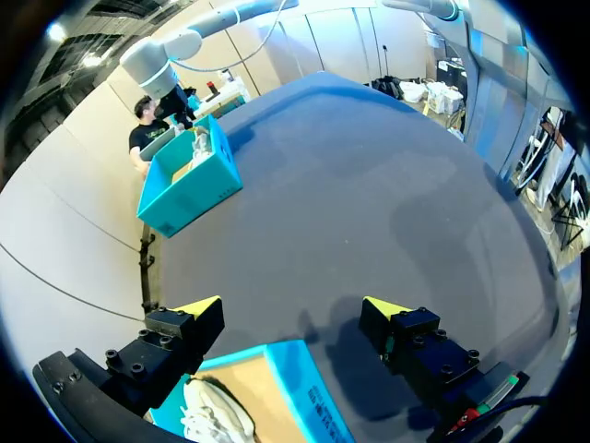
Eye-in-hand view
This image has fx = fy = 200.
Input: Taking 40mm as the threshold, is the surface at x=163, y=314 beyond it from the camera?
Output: Yep
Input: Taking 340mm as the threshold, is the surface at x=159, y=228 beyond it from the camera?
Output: Yep
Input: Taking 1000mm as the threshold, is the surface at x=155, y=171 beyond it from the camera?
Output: Nope
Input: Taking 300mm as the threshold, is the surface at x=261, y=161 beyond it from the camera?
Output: Yep
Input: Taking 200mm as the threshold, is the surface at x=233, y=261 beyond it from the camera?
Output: Yep
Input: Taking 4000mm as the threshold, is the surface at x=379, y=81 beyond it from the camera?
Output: Nope
